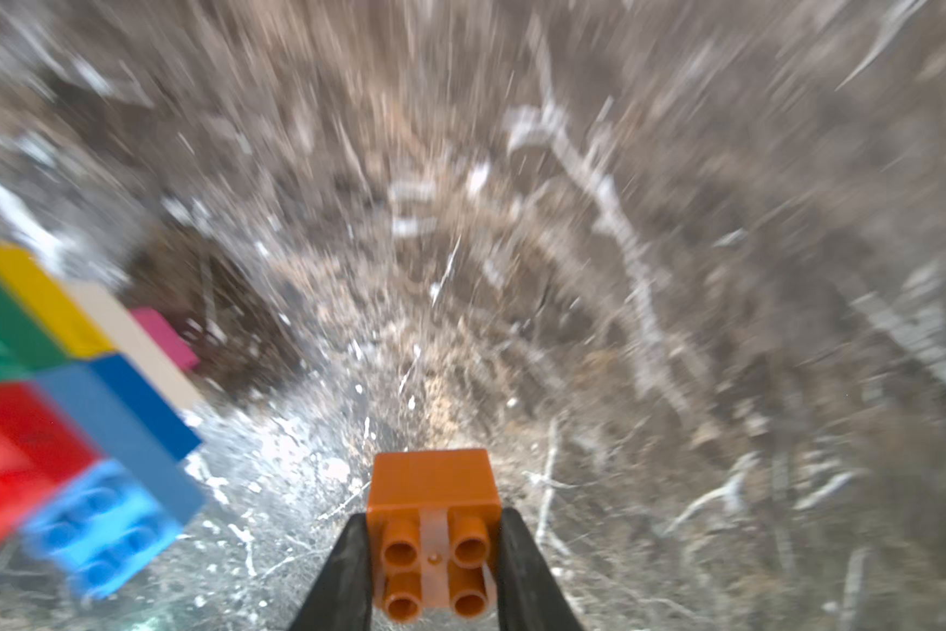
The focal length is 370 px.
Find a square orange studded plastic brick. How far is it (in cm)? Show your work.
Position in the image: (433, 507)
Opposite edges: (369, 539), (498, 532)
Size in pixels = sqrt((498 - 369)^2 + (539 - 532)^2) = 129 px
True size ≈ 3.1 cm
Distance = focal length * true size / size in pixels = 370 * 3.1 / 129 = 8.9 cm
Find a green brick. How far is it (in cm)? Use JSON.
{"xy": [29, 344], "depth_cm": 11.5}
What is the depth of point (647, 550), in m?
0.230
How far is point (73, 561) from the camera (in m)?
0.108
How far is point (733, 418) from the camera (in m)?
0.226
